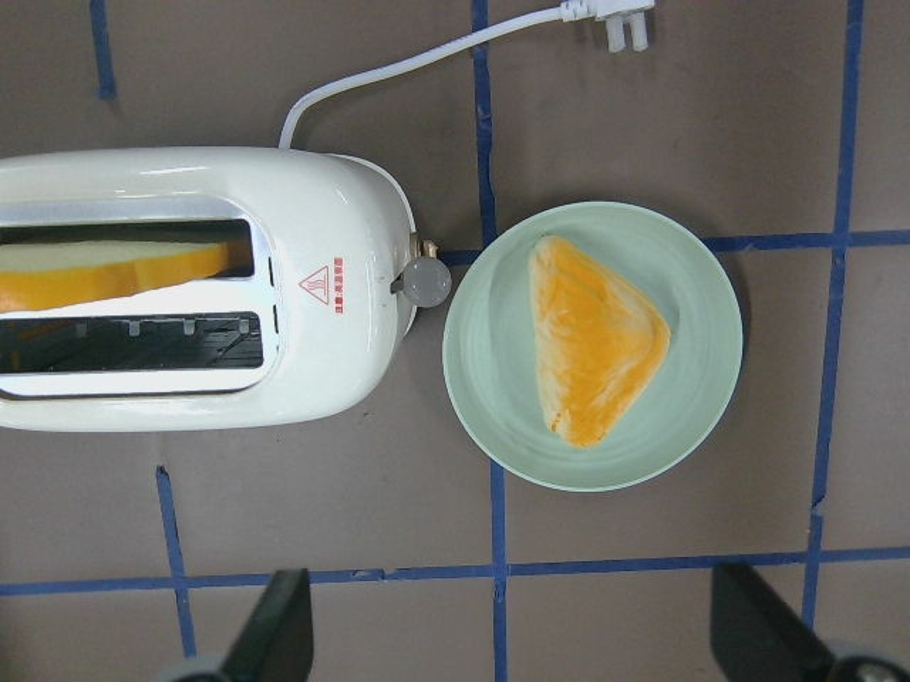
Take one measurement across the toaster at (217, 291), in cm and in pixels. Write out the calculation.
Real size ≈ 12.8 cm
Edges: (217, 148), (217, 426)
Size in pixels = 426 - 148 = 278 px
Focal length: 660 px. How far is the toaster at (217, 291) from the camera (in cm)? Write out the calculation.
Depth = focal length * real size / size in pixels = 660 * 12.8 / 278 = 30.4 cm
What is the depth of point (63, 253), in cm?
27.3
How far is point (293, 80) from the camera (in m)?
0.43
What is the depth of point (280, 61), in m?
0.42
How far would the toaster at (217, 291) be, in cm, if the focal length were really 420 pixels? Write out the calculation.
Depth = focal length * real size / size in pixels = 420 * 12.8 / 278 = 19.3 cm
